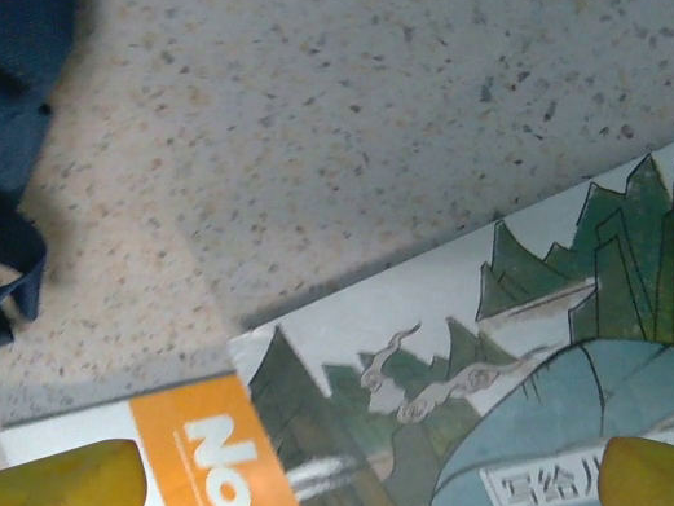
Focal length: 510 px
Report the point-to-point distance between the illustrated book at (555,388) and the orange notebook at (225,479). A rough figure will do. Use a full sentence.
Between the illustrated book at (555,388) and the orange notebook at (225,479), the distance is 11 cm.
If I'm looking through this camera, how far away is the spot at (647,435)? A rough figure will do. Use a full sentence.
Seen from the camera, the spot at (647,435) lies at a depth of 11 cm.
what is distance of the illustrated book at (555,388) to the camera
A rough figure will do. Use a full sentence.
The photo places the illustrated book at (555,388) at a depth of 12 cm.
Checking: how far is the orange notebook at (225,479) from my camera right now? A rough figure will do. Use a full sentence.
The camera depth at the orange notebook at (225,479) is 17 cm.
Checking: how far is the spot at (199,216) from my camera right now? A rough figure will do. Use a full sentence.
The spot at (199,216) sits 16 cm from the camera.
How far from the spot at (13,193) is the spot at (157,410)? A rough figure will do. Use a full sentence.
Taking depth into account, the spot at (157,410) and the spot at (13,193) are 9 cm apart.
